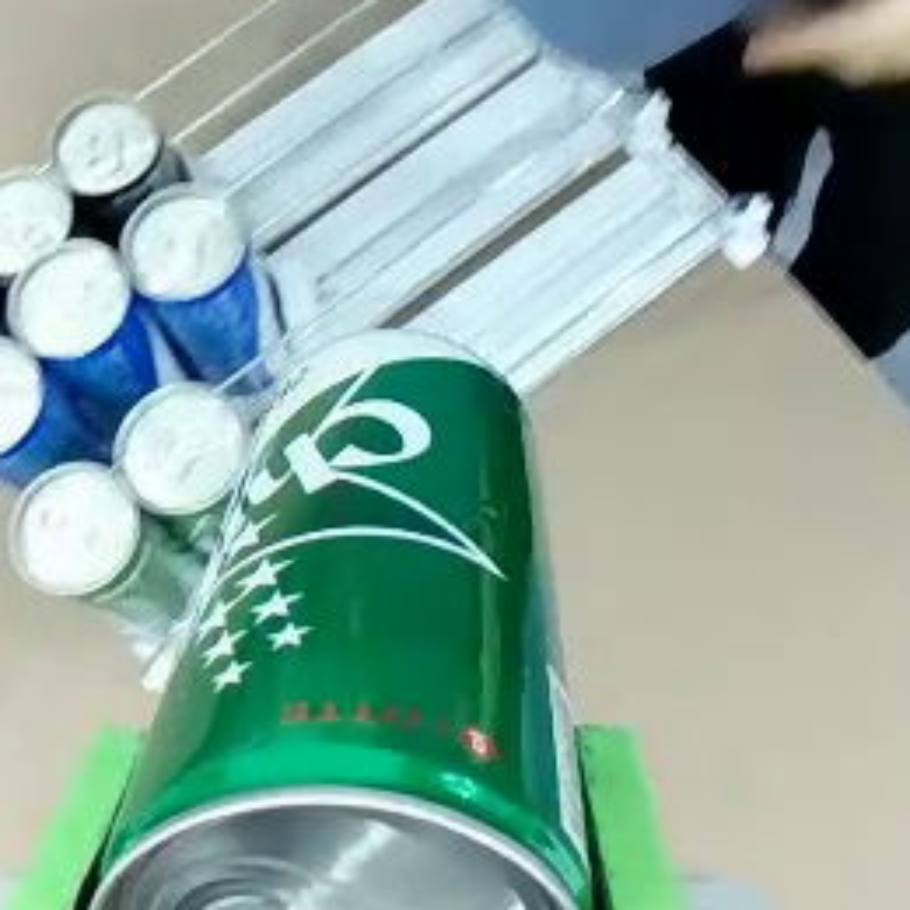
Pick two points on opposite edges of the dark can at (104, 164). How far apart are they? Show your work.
True size ~ 4.8 cm
Edges: (73, 194), (152, 120)
Size in pixels = sqrt((152 - 73)**2 + (194 - 120)**2) = 108 px
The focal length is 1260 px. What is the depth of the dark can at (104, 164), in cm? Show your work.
Depth = focal length * true size / size in pixels = 1260 * 4.8 / 108 = 56.0 cm
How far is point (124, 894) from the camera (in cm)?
10.4
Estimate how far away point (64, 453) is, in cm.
53.7
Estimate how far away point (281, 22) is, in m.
0.70
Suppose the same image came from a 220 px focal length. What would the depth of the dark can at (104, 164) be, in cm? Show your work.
Depth = focal length * true size / size in pixels = 220 * 4.8 / 108 = 9.8 cm
